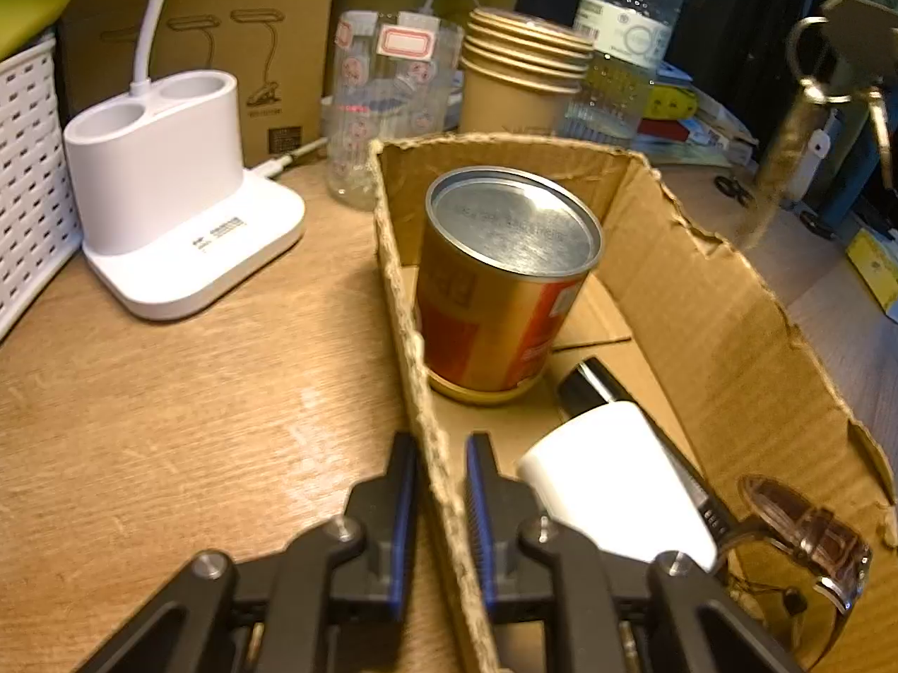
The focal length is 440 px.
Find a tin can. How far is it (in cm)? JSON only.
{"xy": [511, 279], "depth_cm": 11.0}
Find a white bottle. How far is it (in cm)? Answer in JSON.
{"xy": [617, 491], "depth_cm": 9.7}
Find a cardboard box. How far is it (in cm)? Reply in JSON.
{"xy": [758, 335], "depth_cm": 12.4}
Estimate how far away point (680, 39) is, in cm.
47.2
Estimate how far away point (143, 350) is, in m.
0.145
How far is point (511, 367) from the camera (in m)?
0.139
